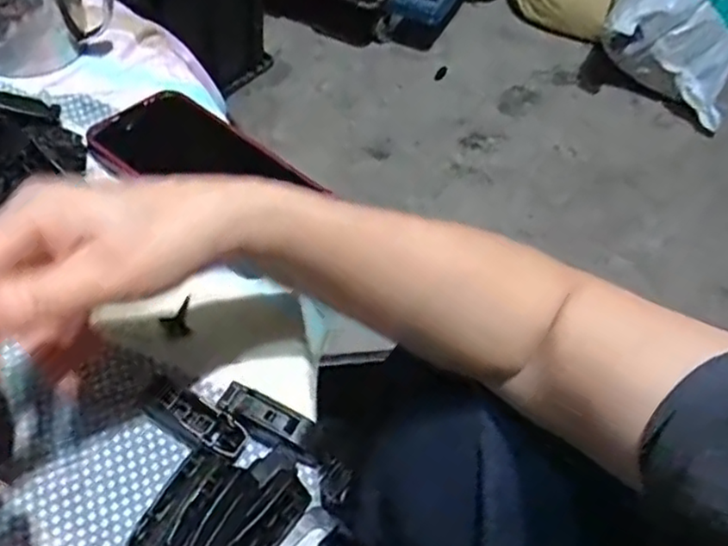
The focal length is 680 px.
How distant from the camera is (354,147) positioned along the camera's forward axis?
166.9cm

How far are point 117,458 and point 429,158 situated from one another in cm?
143.2

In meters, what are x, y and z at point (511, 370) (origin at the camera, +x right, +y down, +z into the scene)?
(0.077, 0.051, 0.357)

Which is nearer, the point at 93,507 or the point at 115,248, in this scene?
the point at 115,248

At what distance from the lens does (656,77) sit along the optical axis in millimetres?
1879

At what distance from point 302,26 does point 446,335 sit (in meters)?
1.882

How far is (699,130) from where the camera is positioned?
192.7cm

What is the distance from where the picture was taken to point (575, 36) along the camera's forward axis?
2116mm

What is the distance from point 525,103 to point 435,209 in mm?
403

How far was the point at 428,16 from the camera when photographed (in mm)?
1958

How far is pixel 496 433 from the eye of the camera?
0.387 metres

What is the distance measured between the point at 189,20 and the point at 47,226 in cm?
88.0

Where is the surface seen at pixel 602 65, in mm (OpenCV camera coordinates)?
(665, -578, 1906)

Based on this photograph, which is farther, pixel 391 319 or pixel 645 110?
pixel 645 110

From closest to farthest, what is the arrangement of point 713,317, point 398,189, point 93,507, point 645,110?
point 93,507
point 713,317
point 398,189
point 645,110

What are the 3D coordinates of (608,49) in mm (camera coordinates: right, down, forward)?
(653, -598, 1828)

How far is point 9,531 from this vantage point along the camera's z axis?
0.293 m

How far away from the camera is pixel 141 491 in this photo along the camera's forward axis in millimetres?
311

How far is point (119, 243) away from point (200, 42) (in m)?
0.921

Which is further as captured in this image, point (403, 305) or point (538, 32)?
point (538, 32)

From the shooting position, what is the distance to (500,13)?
82.79 inches

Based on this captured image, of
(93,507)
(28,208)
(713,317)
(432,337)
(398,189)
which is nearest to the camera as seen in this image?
(28,208)

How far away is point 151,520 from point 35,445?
7.2 cm
